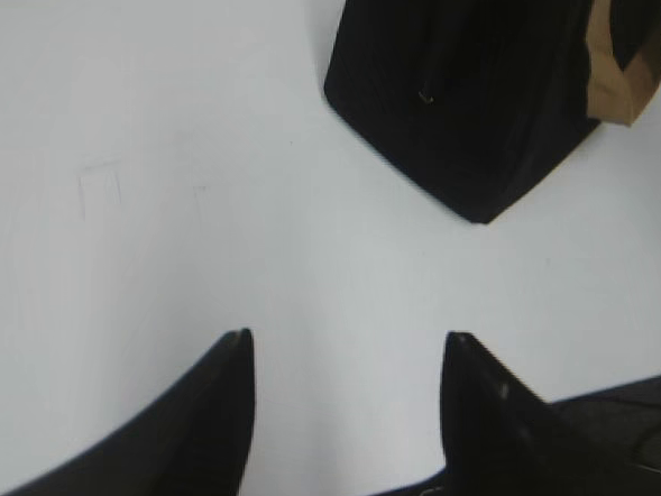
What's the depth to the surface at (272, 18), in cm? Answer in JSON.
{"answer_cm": 43.5}
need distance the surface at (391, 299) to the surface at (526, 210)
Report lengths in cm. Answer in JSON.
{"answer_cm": 11.2}
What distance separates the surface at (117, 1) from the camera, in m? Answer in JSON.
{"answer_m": 0.444}
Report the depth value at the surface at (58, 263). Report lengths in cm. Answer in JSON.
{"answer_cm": 38.0}
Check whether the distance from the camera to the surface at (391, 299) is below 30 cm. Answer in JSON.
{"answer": false}
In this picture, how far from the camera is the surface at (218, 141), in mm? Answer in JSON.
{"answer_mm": 403}
